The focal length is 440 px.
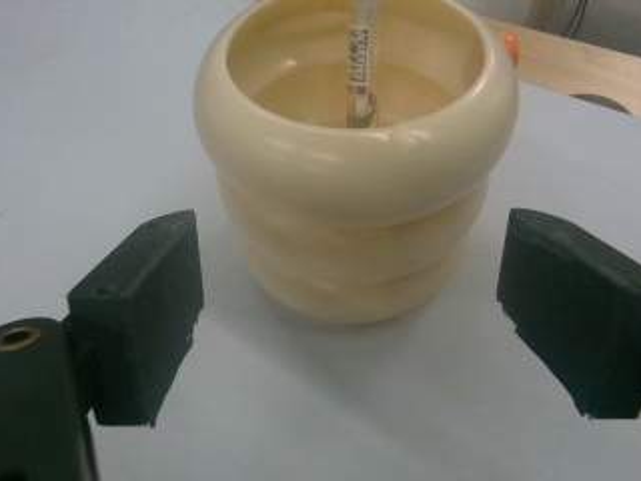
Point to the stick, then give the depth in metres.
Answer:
(359,61), 0.155 metres

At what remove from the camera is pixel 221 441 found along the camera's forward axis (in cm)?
16.4

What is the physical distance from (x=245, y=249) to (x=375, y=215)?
7.1 cm

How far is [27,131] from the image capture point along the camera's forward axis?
0.870ft

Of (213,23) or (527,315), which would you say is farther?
(213,23)

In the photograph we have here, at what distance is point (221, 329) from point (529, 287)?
135 mm

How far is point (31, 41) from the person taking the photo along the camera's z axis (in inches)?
12.78

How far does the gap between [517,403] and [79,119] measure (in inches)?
11.19

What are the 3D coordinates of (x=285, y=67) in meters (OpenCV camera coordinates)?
(-0.014, -0.069, 0.174)

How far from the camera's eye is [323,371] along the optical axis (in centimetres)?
17.8

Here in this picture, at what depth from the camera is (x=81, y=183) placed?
23.8cm

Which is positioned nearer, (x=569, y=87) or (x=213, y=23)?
(x=569, y=87)

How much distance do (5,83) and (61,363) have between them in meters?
0.322

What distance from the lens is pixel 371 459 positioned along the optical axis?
160mm

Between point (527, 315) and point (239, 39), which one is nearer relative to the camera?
point (527, 315)

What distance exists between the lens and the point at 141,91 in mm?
283

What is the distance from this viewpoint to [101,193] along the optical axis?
0.232 m

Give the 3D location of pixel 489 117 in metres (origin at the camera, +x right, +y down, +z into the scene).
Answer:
(0.046, -0.034, 0.119)

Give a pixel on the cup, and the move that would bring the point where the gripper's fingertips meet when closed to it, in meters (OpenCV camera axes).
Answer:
(357, 189), offset (0.001, -0.020, 0.000)
